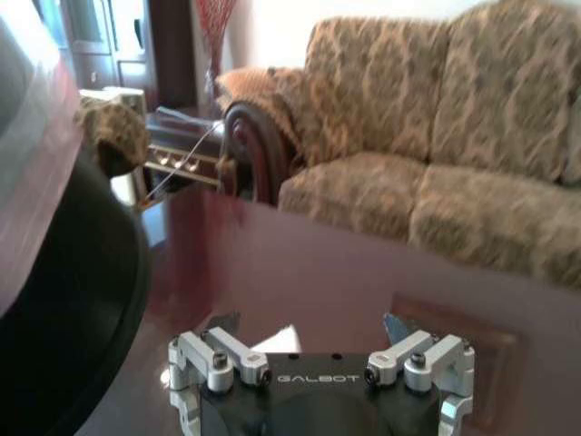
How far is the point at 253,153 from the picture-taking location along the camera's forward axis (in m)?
1.323

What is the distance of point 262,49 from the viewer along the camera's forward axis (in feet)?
7.184

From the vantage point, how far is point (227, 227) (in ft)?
2.461

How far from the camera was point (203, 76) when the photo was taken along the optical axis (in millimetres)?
2490

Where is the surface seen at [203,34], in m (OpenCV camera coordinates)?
(-0.642, -1.019, 2.124)

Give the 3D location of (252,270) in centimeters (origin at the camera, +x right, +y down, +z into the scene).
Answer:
(-8.2, 7.3, 61.1)

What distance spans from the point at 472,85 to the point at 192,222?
1.376m

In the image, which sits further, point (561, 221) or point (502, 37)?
point (502, 37)

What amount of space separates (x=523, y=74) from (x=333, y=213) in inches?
39.38

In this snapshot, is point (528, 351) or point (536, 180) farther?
point (536, 180)

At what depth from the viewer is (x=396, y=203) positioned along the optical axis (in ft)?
3.568

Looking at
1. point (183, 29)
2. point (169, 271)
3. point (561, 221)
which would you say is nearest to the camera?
point (169, 271)

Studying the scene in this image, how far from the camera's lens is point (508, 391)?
0.396 metres

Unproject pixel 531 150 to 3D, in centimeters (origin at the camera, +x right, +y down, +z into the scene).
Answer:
(107.4, -24.5, 131.3)

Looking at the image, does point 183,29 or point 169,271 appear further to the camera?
point 183,29

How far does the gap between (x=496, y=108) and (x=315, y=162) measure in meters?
0.865

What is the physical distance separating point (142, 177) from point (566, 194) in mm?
2164

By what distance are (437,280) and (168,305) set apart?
52.1cm

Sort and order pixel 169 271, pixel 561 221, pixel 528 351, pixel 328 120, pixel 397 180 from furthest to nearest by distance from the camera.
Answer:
pixel 328 120, pixel 397 180, pixel 561 221, pixel 169 271, pixel 528 351

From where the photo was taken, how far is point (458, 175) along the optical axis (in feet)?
4.257

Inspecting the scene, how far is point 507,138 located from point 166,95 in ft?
7.338

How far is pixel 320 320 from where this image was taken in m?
0.499

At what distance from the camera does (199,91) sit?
2.553 meters
